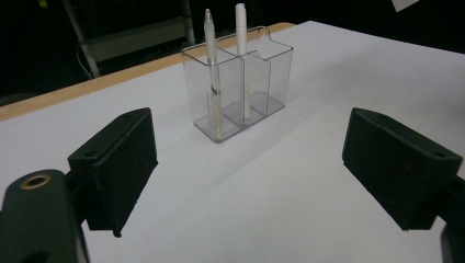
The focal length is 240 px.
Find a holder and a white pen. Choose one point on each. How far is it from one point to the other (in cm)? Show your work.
Holder: pixel (249, 77), depth ≈ 26.7 cm
White pen: pixel (215, 113), depth ≈ 26.7 cm
Offset across the image ≈ 5.6 cm
Depth offset = 26.7 − 26.7 = 0.0 cm
Straight-line distance = √(offset across the image² + depth offset²) = √(5.6² + 0.0²) = 5.6 cm
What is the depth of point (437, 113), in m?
0.324
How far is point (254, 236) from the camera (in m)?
0.201
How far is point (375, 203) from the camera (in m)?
0.221
